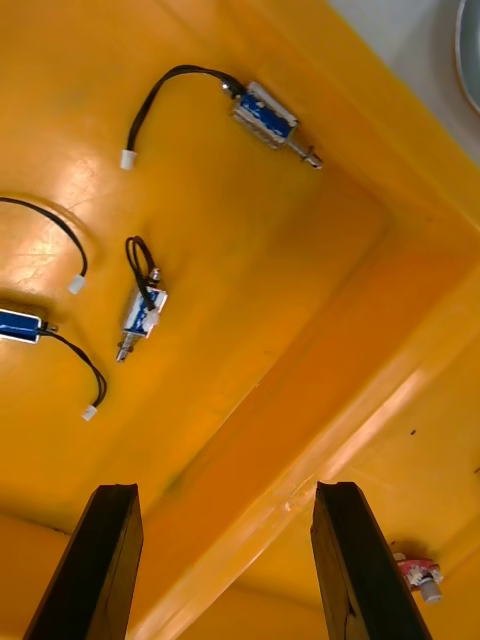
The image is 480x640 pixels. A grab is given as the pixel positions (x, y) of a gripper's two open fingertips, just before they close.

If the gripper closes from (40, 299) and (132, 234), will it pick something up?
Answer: Yes

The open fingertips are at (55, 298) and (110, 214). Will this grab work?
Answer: Yes

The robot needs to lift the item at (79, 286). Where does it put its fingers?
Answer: [[35, 238], [112, 265]]

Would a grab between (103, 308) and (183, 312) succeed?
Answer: Yes

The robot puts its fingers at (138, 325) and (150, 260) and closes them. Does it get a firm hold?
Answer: No

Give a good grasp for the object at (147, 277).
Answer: [[104, 306], [178, 316]]

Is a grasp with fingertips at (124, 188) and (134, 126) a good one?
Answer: No

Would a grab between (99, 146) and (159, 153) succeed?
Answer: Yes

